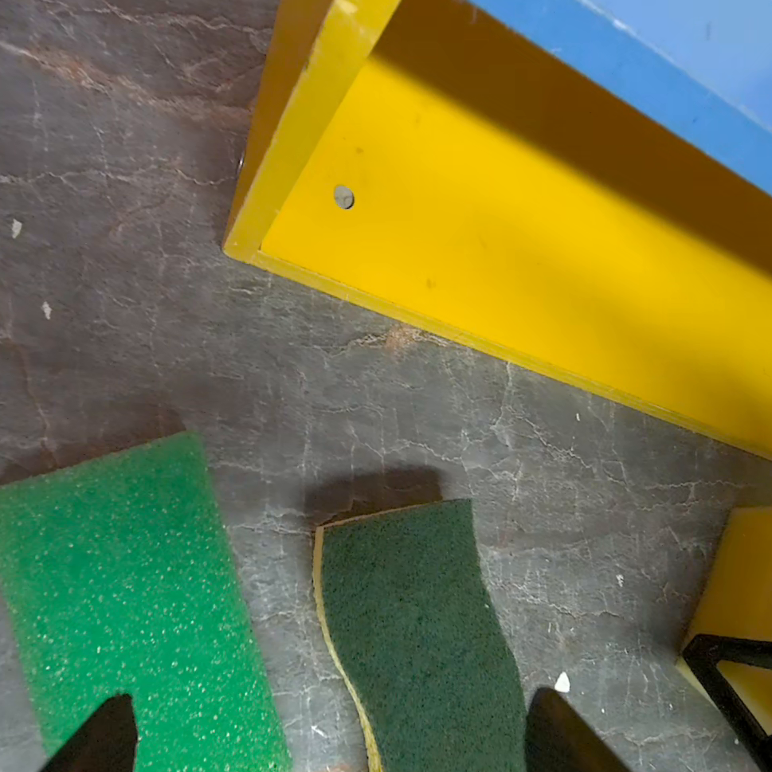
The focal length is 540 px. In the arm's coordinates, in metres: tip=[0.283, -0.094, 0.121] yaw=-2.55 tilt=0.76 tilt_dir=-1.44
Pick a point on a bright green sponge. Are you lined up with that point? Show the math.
Bright green sponge: at (135, 628)
Spot straight below the gripper: (223, 630)
Offset right in the image ≈ -0.028 m
Offset up in the image ≈ 0.002 m
Image right, in the arm's axes = (cos(yaw), sin(yaw)) = (cos(-2.55), sin(-2.55)) = (-0.830, -0.558)
Image up, in the arm's axes = (-sin(yaw), cos(yaw)) = (0.558, -0.830)
Move = offset right * image right + offset up * image up = -0.028 * (-0.830, -0.558) + 0.002 * (0.558, -0.830) = (0.024, 0.014) m
New position = tip + move = (0.283, -0.094) + (0.024, 0.014) = (0.307, -0.080) m
Length of the move = sqrt(0.024^2 + 0.014^2) = 0.028 m
Lined up (within 0.02 m)? 0.028 >= 0.02, so no
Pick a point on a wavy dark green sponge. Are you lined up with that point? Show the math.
Wavy dark green sponge: at (424, 669)
Spot straight below the gripper: (223, 630)
Offset right in the image ≈ 0.073 m
Offset up in the image ≈ -0.017 m
Image right, in the arm's axes = (cos(yaw), sin(yaw)) = (cos(-2.55), sin(-2.55)) = (-0.830, -0.558)
Image up, in the arm's axes = (-sin(yaw), cos(yaw)) = (0.558, -0.830)
Move = offset right * image right + offset up * image up = 0.073 * (-0.830, -0.558) + (-0.017) * (0.558, -0.830) = (-0.070, -0.027) m
New position = tip + move = (0.283, -0.094) + (-0.070, -0.027) = (0.213, -0.121) m
Length of the move = sqrt((-0.070)^2 + (-0.027)^2) = 0.075 m
Lined up (within 0.02 m)? 0.075 >= 0.02, so no
